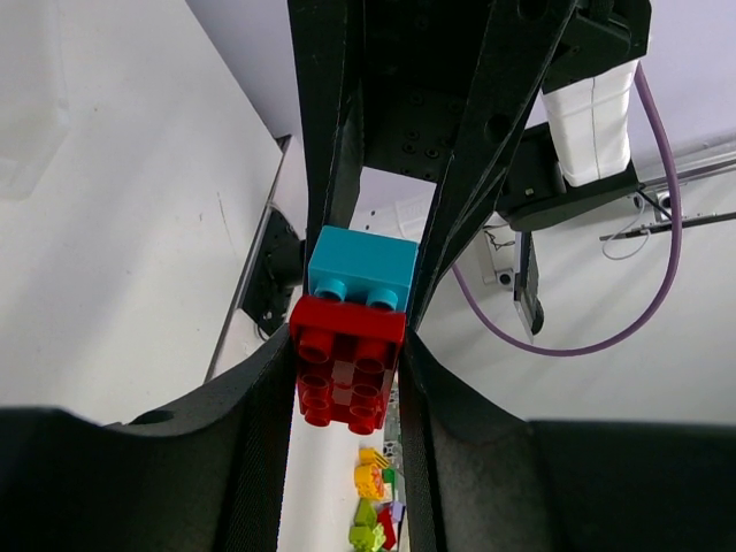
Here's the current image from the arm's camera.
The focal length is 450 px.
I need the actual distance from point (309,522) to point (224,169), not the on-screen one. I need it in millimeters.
509 millimeters
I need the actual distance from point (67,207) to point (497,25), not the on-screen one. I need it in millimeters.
397 millimeters
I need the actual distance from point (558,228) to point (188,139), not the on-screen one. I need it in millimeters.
856 millimeters
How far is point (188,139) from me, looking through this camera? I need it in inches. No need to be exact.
22 inches
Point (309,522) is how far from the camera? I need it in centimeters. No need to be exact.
63 centimeters
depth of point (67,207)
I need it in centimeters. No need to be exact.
39 centimeters
